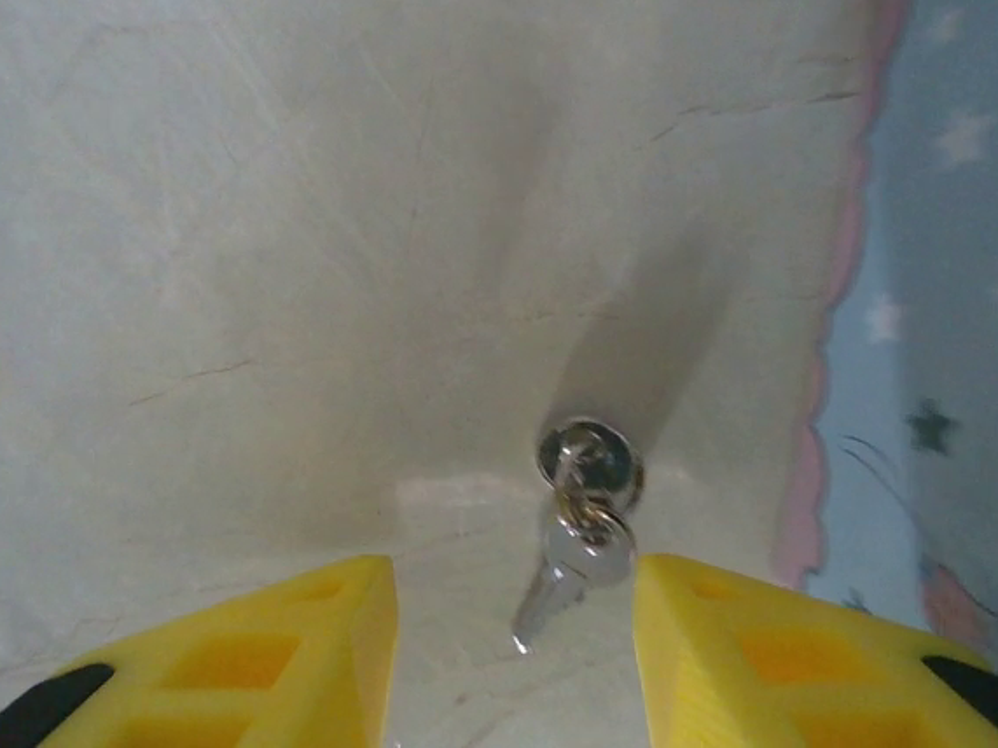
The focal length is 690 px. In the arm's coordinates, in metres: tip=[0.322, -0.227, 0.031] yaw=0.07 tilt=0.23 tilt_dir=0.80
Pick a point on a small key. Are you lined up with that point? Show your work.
Small key: at (582, 556)
Where the gripper would land: (499, 537)
Error right in the image ≈ 0.014 m
Error up in the image ≈ -0.005 m
Image right, in the arm's axes = (cos(yaw), sin(yaw)) = (cos(0.07), sin(0.07)) = (0.998, 0.070)
Image up, in the arm's axes = (-sin(yaw), cos(yaw)) = (-0.070, 0.998)
Move = error right · image right + error up · image up = 0.014 · (0.998, 0.070) + (-0.005) · (-0.070, 0.998) = (0.014, -0.004) m
Target = tip + move = (0.322, -0.227) + (0.014, -0.004) = (0.336, -0.231) m
Length of the move = √(0.014² + (-0.004)²) = 0.015 m
Lined up (within 0.02 m)? 0.015 < 0.02, so yes
